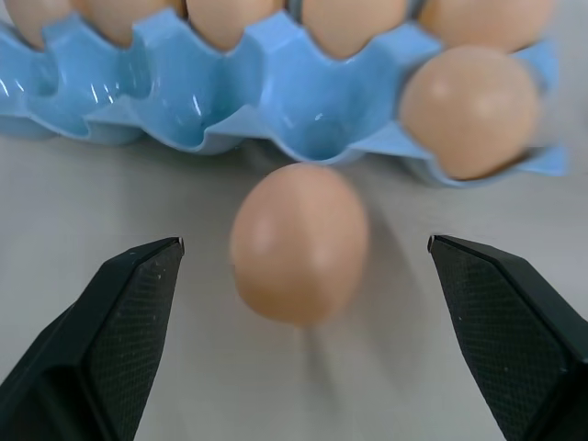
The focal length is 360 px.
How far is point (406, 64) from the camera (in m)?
0.120
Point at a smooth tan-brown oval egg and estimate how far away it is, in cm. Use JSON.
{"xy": [300, 230], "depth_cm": 8.5}
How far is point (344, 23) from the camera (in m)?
0.129
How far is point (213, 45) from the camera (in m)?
0.143
